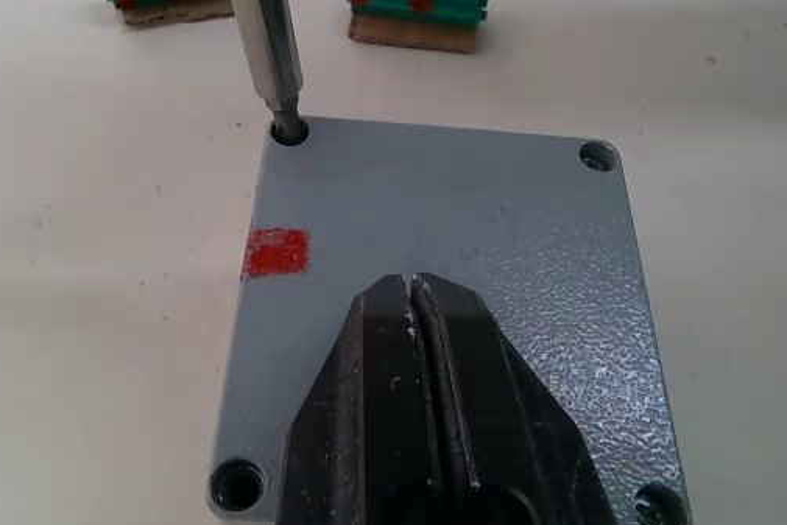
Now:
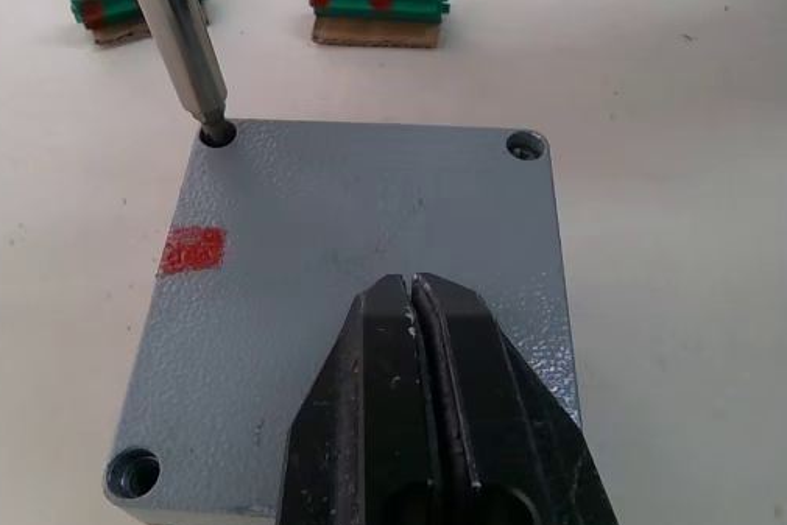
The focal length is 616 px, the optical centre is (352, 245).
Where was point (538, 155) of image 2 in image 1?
[608, 166]
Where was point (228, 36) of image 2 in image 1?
hidden
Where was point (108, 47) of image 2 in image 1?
[138, 29]
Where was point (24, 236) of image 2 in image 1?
[57, 221]
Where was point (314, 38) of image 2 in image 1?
[350, 34]
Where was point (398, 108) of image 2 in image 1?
[434, 111]
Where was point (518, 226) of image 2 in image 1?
[595, 244]
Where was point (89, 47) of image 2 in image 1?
[119, 28]
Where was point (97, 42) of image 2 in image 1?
[127, 23]
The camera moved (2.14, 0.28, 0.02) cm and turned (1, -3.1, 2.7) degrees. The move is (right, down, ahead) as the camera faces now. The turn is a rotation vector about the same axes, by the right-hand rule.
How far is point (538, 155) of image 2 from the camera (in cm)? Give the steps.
Same point in image 1: (608, 166)
Lens distortion: small
With the camera's turn undone = (608, 166) rotated by (-1, 3.1, -2.7) degrees = (643, 162)
Parallax in x = 643 - 538 = 105 px
Pixels from centre = 643 - 352 = 291 px
Depth = (focal length * move right - pixels from centre * move ahead) / parallax = (616 * 2.14 - 291 * 0.02) / 105 = (1318.24 - 5.82) / 105 = 1312.42 / 105 = 12.5 cm
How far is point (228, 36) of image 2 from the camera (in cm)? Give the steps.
Same point in image 1: hidden, so can't triangulate
Depth: about 22.2 cm
